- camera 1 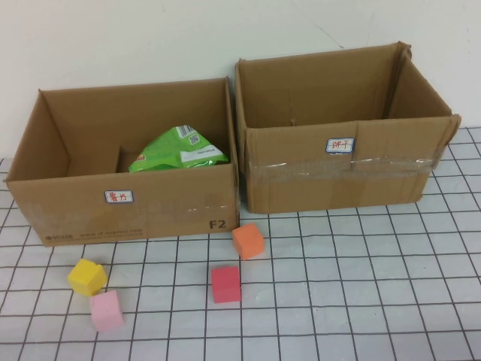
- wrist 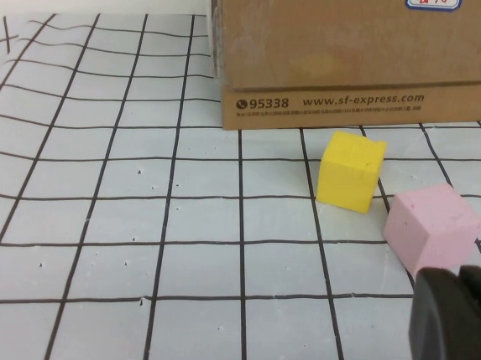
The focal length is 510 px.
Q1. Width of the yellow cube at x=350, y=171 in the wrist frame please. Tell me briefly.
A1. About 4 centimetres, judging by the image.

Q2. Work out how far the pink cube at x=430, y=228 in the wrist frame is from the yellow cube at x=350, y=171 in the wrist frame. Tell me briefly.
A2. Approximately 6 centimetres.

